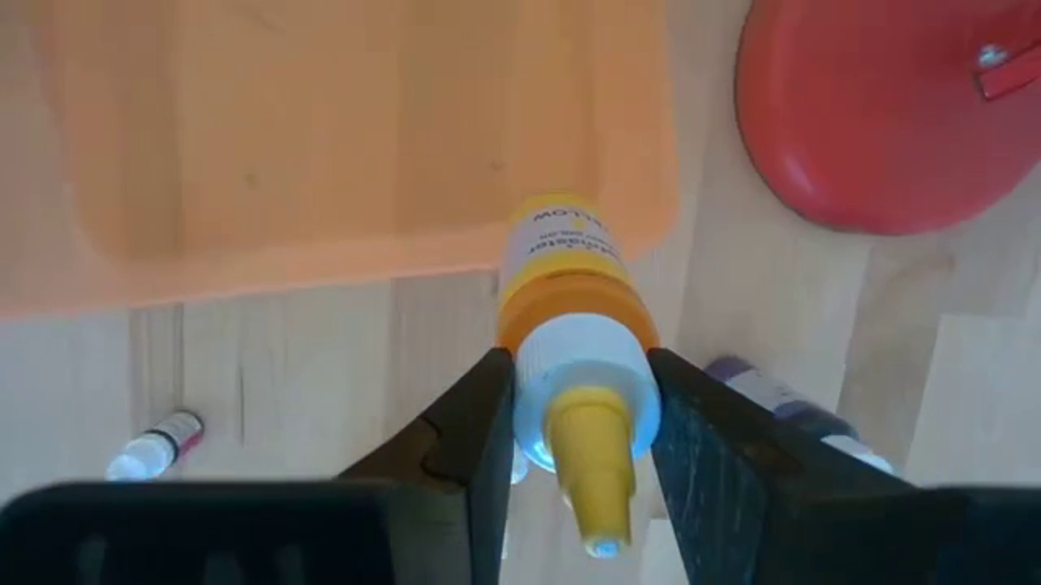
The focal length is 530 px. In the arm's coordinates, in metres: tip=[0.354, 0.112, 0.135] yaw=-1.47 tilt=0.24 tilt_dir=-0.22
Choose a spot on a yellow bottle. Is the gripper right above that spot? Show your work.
Yellow bottle: at (566, 259)
Where the gripper would land: (571, 382)
Gap right in the image ≈ 0.001 m
Gap up in the image ≈ 0.024 m
Image right, in the arm's axes = (cos(yaw), sin(yaw)) = (cos(-1.47), sin(-1.47)) = (0.101, -0.995)
Image up, in the arm's axes = (-sin(yaw), cos(yaw)) = (0.995, 0.101)
Move = gap right * image right + gap up * image up = 0.001 * (0.101, -0.995) + 0.024 * (0.995, 0.101) = (0.024, 0.001) m
Target = tip + move = (0.354, 0.112) + (0.024, 0.001) = (0.378, 0.113) m
Distance to move = sqrt(0.024^2 + 0.001^2) = 0.024 m
Lined up (within 0.02 m)? 0.024 >= 0.02, so no
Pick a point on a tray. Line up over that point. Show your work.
Tray: at (326, 147)
Where the gripper would land: (571, 382)
Gap right in the image ≈ -0.087 m
Gap up in the image ≈ 0.066 m
Image right, in the arm's axes = (cos(yaw), sin(yaw)) = (cos(-1.47), sin(-1.47)) = (0.101, -0.995)
Image up, in the arm's axes = (-sin(yaw), cos(yaw)) = (0.995, 0.101)
Move = gap right * image right + gap up * image up = -0.087 * (0.101, -0.995) + 0.066 * (0.995, 0.101) = (0.057, 0.093) m
Target = tip + move = (0.354, 0.112) + (0.057, 0.093) = (0.411, 0.205) m
Distance to move = sqrt(0.057^2 + 0.093^2) = 0.109 m
Lined up to begin with (within 0.02 m)? 0.109 >= 0.02, so no
